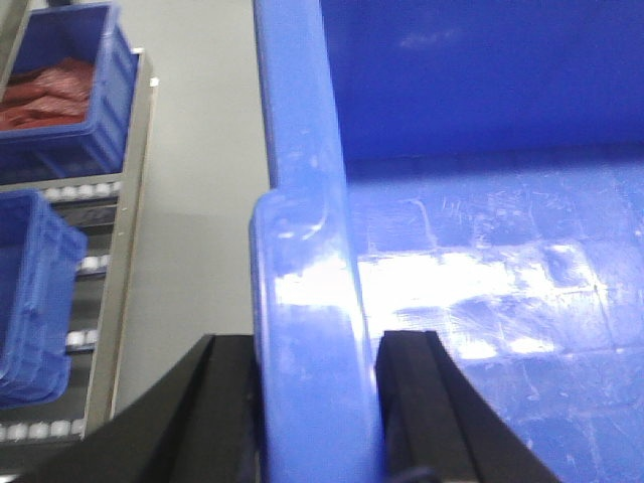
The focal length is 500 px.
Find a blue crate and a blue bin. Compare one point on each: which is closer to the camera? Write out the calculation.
Blue crate: at (41, 251), depth ≈ 86.0 cm
Blue bin: at (455, 145), depth ≈ 29.9 cm
Comparison: 29.9 < 86.0
Closer: blue bin
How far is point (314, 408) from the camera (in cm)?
9.2
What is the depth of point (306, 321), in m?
0.102
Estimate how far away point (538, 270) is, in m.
0.290
